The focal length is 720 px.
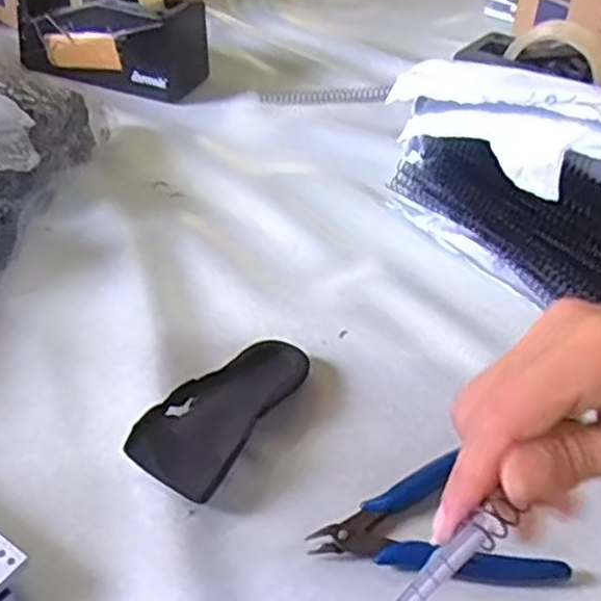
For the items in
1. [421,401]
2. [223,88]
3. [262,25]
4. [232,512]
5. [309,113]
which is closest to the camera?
[232,512]

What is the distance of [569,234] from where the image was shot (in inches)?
20.77

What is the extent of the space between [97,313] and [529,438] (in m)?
0.346

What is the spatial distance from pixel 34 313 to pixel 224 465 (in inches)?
7.72

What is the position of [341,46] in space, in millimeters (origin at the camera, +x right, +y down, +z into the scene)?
(49, -301, 840)

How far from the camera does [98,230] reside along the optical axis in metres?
0.558

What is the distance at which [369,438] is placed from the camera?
1.375ft

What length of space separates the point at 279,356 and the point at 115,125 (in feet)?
1.115

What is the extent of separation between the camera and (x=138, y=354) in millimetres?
461

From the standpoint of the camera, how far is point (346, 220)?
1.910 ft

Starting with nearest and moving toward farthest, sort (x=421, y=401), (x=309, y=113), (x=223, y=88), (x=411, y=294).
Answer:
(x=421, y=401), (x=411, y=294), (x=309, y=113), (x=223, y=88)

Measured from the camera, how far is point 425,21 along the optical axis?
914 mm

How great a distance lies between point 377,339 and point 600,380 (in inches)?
10.56

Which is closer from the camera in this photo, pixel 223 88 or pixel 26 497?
pixel 26 497

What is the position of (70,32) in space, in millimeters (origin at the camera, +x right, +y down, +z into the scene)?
(-233, -271, 719)

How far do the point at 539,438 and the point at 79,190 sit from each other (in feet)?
1.572

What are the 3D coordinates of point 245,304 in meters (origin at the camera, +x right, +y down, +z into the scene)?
(-0.038, 0.002, 0.503)

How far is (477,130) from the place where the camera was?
50.2cm

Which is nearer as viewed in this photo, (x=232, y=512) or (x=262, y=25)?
(x=232, y=512)

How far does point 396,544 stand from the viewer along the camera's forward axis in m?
0.362

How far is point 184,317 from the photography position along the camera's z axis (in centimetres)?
48.7

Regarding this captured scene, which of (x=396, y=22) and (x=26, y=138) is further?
(x=396, y=22)

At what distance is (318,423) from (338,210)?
0.222m
